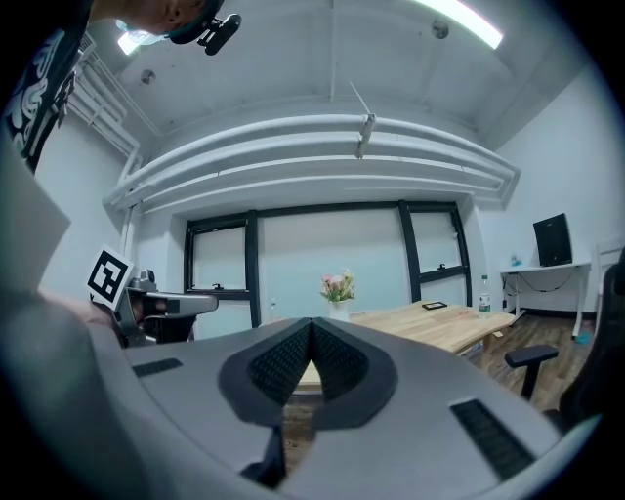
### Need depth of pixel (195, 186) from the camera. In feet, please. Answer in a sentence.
The z-distance from the camera to pixel (195, 186) is 4.1 feet.

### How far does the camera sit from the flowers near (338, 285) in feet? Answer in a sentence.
From the lens, the flowers near (338, 285) is about 1.8 feet away.

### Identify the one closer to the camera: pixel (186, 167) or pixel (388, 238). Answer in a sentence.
Between pixel (186, 167) and pixel (388, 238), the lens is nearest to pixel (186, 167).

